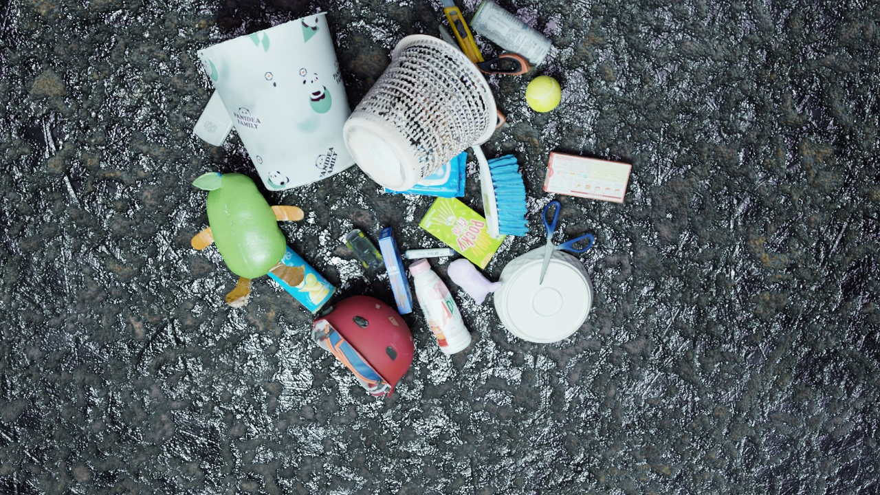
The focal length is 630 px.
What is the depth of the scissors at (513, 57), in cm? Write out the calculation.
Opposite edges: (441, 24), (502, 126)
True size parallel to the image plane: about 21.8 cm
Apparent size = sqrt((502 - 441)^2 + (126 - 24)^2) = 119 px
Depth = focal length * true size / apparent size = 630 * 21.8 / 119 = 115.4 cm
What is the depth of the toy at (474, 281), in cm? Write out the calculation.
Opposite edges: (453, 260), (488, 293)
True size parallel to the image plane: about 9.7 cm
Apparent size = sqrt((488 - 453)^2 + (293 - 260)^2) = 48 px
Depth = focal length * true size / apparent size = 630 * 9.7 / 48 = 127.3 cm
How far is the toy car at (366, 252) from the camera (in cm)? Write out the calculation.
Opposite edges: (350, 231), (379, 268)
True size parallel to the image plane: about 9.4 cm
Apparent size = sqrt((379 - 350)^2 + (268 - 231)^2) = 47 px
Depth = focal length * true size / apparent size = 630 * 9.4 / 47 = 126.0 cm
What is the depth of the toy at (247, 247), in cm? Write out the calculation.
Opposite edges: (239, 173), (239, 307)
True size parallel to the image plane: about 24.3 cm
Apparent size = 307 - 173 = 134 px
Depth = focal length * true size / apparent size = 630 * 24.3 / 134 = 114.2 cm
